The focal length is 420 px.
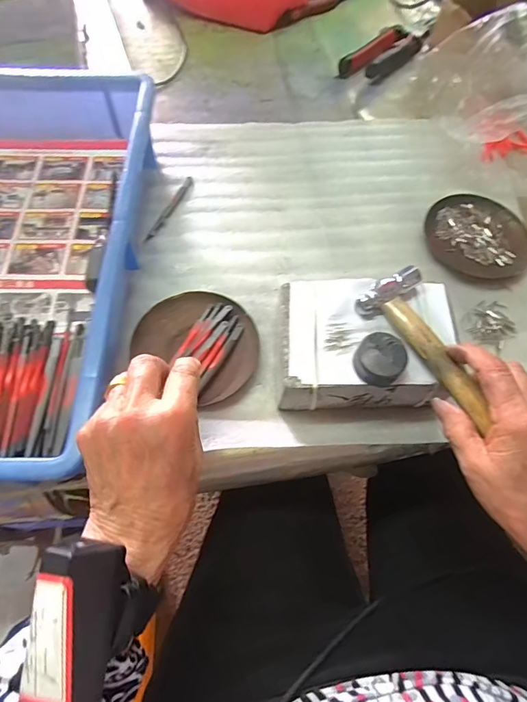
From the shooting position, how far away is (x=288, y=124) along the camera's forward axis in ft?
1.77

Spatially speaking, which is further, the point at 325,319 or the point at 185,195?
the point at 185,195

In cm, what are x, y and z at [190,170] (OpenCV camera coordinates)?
(-8.8, -21.8, 50.4)

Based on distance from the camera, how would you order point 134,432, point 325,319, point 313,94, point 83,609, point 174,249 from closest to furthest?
point 83,609 < point 134,432 < point 325,319 < point 174,249 < point 313,94

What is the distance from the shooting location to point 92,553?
7.45 inches

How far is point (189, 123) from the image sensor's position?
21.19 inches

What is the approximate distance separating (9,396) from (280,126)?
0.45 meters

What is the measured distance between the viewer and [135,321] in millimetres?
390

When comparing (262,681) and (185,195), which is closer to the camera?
(262,681)

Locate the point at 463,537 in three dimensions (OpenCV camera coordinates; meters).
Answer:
(0.181, 0.169, 0.377)

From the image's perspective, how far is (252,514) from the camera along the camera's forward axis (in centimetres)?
43.4

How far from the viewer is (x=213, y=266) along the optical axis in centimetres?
43.7

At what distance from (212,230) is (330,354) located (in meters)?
0.21

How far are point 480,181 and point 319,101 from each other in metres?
0.25

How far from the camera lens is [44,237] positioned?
0.45 metres

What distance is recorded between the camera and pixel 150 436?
0.23 m

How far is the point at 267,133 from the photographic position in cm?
53.4

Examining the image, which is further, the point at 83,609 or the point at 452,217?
the point at 452,217

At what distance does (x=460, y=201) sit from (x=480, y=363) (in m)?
0.28

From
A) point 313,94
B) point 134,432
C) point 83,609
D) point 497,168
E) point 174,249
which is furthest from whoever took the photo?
point 313,94

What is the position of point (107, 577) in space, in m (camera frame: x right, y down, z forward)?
(-0.073, 0.105, 0.194)

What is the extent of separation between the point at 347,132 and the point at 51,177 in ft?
1.20

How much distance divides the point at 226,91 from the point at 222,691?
0.69 meters
